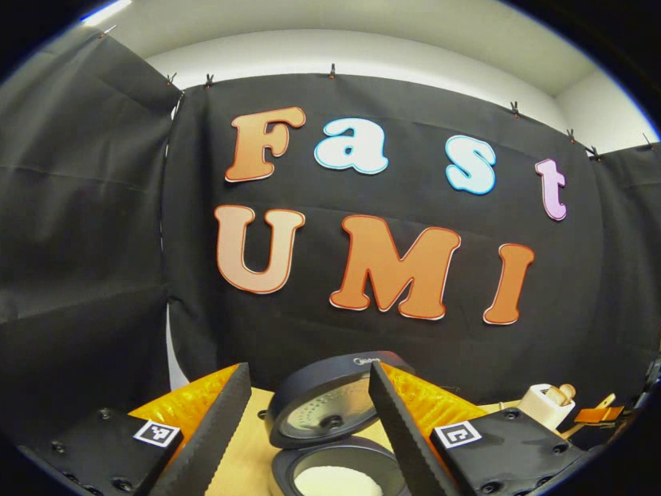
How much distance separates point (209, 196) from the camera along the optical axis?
83.3 cm

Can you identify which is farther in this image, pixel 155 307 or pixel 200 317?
pixel 200 317

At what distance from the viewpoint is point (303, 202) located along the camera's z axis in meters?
0.76

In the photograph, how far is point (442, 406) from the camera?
8.8cm

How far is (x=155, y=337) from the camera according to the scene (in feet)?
2.37

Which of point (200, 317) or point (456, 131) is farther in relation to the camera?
point (200, 317)

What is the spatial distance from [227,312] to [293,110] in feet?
2.79

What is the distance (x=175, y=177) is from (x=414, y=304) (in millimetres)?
985

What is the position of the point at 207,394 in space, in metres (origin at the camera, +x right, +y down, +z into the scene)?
(-0.060, 0.082, 0.096)

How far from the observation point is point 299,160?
77.3 cm

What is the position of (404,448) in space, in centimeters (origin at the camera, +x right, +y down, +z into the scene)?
(3.4, 9.2, 7.1)

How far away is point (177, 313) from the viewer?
2.689 feet

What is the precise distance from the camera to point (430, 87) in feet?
2.50

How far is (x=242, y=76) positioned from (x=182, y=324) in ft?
3.95

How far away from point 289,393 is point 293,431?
0.343 ft

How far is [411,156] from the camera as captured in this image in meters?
0.75

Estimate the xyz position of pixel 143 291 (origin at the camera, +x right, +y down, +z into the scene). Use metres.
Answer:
(-0.636, 0.160, 0.688)

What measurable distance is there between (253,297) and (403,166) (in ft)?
2.21

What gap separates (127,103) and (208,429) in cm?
107.0

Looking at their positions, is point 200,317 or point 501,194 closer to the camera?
point 501,194

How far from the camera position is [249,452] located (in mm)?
407
